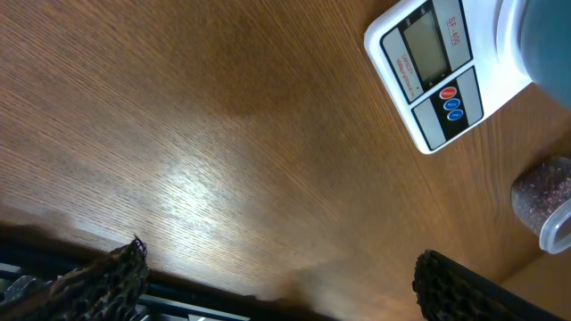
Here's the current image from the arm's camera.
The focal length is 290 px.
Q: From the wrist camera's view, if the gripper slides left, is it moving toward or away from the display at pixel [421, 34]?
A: away from
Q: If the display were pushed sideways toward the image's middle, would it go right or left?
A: left
